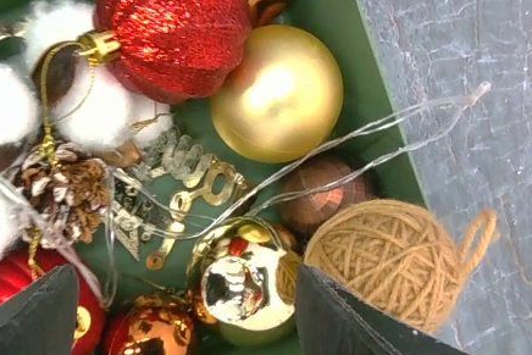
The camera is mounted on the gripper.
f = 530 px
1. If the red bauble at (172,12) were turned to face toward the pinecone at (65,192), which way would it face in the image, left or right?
Left.
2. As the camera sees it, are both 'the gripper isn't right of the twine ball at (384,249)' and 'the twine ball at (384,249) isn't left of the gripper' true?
Yes.
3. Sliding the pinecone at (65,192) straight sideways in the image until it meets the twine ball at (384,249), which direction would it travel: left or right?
Right.
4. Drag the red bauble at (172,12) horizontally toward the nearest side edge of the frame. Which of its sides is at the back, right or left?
Right.
